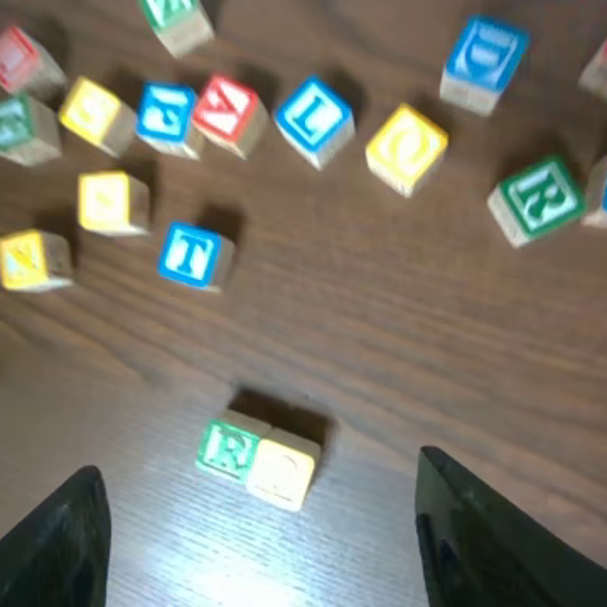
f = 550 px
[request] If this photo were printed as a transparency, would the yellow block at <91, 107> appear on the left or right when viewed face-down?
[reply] right
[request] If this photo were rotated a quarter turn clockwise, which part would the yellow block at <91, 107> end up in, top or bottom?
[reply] top
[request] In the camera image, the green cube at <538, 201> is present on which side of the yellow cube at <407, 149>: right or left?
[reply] right
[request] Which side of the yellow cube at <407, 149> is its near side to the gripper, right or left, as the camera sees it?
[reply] left
